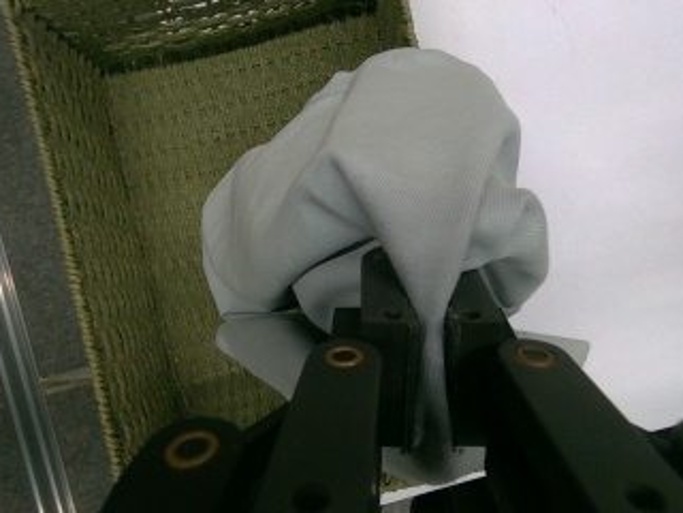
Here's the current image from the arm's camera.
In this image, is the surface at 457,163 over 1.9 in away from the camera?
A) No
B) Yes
B
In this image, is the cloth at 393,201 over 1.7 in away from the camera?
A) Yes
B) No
A
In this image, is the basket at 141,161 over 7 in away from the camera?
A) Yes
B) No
A
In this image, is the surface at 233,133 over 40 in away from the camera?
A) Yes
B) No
B
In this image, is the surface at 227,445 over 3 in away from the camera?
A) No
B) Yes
A
